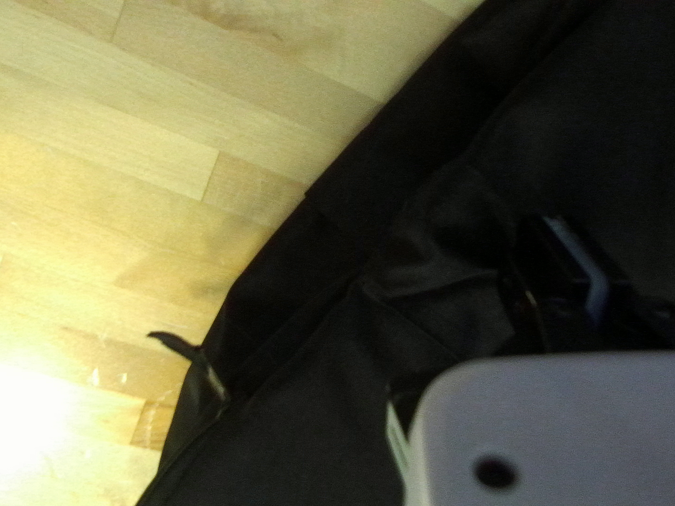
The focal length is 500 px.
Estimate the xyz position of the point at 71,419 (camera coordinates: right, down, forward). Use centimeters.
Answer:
(-14.2, 8.9, 27.0)

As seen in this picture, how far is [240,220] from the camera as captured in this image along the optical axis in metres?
0.264

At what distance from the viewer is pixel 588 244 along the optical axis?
131 millimetres

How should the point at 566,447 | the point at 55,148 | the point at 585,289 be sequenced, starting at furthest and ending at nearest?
the point at 55,148, the point at 585,289, the point at 566,447

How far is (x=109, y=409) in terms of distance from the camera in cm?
27.2

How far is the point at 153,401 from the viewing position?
0.905 ft

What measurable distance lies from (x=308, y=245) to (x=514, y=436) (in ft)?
0.665

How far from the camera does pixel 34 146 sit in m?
0.240

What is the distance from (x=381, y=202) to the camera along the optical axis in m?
0.261

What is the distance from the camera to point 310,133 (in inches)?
10.29

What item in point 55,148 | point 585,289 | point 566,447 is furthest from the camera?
point 55,148

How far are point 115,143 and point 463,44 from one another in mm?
185

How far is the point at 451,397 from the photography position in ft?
0.242

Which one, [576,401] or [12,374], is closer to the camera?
[576,401]

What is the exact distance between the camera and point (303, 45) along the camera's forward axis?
25.2 centimetres

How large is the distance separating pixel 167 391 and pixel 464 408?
239 millimetres

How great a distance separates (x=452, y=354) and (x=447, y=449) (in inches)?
4.98

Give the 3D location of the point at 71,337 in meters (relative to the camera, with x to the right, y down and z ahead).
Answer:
(-0.138, 0.044, 0.261)

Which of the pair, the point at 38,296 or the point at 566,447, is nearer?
the point at 566,447

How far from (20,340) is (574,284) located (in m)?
0.262

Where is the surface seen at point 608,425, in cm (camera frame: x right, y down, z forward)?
(3.8, 2.4, 6.7)

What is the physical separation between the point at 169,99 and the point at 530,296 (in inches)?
7.86

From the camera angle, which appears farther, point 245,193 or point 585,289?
point 245,193
